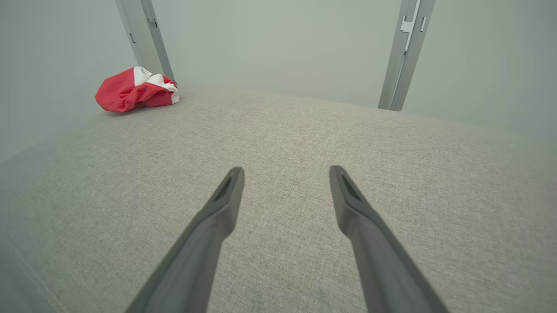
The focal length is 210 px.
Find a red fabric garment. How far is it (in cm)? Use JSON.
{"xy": [134, 89], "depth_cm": 40.3}
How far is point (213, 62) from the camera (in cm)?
81.2
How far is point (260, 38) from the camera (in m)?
0.688
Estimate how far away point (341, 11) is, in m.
0.559
